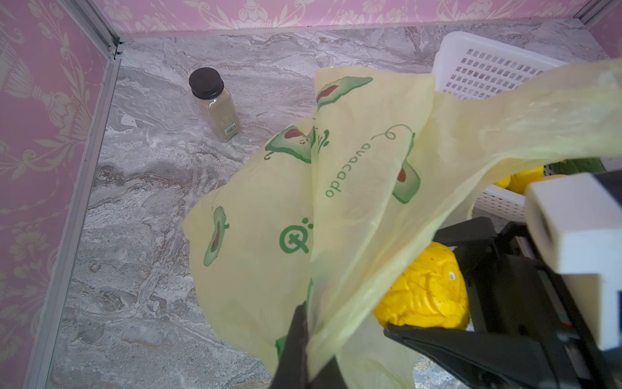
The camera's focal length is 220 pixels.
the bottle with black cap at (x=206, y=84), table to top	10.6 centimeters
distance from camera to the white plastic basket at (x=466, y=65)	39.3 centimeters
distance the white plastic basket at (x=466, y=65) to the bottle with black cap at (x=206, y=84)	44.1 centimeters
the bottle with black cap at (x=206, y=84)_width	3.9 centimeters
